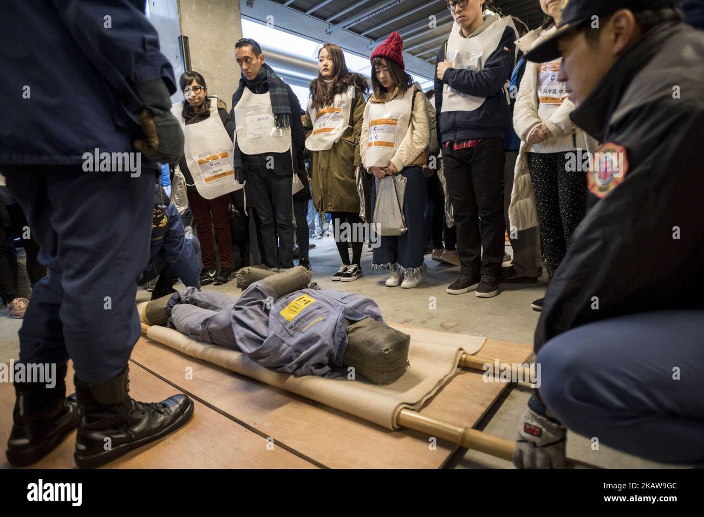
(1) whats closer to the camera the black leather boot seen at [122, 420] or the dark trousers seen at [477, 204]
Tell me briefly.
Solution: The black leather boot, I think.
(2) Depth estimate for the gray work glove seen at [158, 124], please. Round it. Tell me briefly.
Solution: Depth: 4 feet.
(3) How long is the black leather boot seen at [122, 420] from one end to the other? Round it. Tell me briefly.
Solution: Around 1 foot, longest side.
